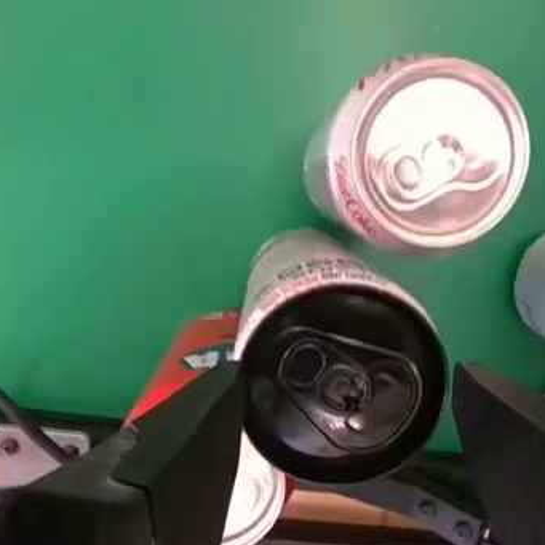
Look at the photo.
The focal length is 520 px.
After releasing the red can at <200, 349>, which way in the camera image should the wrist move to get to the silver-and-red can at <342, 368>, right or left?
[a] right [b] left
a
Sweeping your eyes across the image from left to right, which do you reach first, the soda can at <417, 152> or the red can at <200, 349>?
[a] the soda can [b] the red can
b
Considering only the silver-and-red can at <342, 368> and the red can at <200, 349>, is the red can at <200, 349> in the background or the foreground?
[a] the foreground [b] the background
b
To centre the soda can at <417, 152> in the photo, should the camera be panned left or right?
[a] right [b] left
a
